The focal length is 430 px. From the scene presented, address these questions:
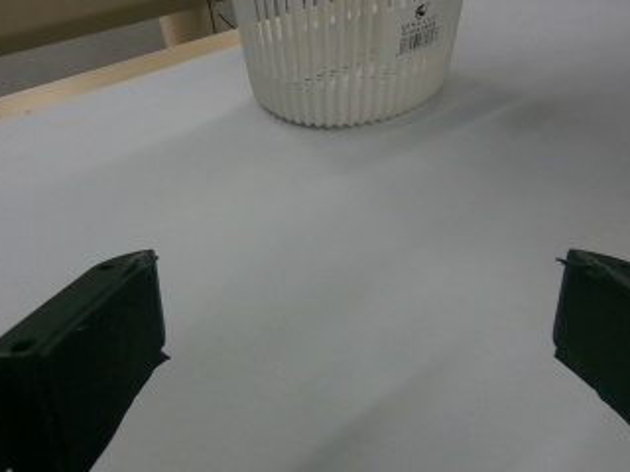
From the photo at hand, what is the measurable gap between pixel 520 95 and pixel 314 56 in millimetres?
168

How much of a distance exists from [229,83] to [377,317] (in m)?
0.25

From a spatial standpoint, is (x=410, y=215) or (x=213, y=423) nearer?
(x=213, y=423)

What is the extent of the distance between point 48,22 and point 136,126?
1.44m

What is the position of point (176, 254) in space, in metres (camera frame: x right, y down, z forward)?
(-0.069, 0.009, 0.214)

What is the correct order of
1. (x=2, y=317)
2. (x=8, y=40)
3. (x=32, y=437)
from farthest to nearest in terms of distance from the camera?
(x=8, y=40) → (x=2, y=317) → (x=32, y=437)

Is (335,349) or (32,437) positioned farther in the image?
(335,349)

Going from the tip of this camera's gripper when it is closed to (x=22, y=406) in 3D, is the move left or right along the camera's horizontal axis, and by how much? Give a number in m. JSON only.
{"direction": "left", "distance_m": 0.054}

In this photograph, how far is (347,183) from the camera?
0.25 metres

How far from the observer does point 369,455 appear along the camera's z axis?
5.66 inches

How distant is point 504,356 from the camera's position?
0.17 metres

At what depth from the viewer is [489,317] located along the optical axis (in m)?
0.18

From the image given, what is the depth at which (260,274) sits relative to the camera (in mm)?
203

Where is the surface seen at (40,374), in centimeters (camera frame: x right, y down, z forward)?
(-3.9, 2.0, 6.1)

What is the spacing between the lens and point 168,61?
407mm

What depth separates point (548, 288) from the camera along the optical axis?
7.50 inches

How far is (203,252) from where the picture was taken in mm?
214

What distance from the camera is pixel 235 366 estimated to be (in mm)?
169

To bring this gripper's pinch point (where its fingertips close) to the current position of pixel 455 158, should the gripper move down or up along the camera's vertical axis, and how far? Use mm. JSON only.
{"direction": "up", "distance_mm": 56}

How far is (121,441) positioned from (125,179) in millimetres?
159

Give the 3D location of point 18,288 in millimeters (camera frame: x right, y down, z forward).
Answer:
(-139, 25, 203)

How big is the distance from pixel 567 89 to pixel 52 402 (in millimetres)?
374

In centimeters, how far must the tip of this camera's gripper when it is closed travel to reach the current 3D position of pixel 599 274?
5.5

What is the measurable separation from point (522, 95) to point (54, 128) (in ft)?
1.13

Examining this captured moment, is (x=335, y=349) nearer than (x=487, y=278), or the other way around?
(x=335, y=349)

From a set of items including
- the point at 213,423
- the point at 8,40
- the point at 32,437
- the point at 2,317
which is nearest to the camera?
the point at 32,437

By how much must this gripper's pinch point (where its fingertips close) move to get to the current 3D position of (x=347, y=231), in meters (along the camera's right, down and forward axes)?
(0.005, -0.010, 0.108)
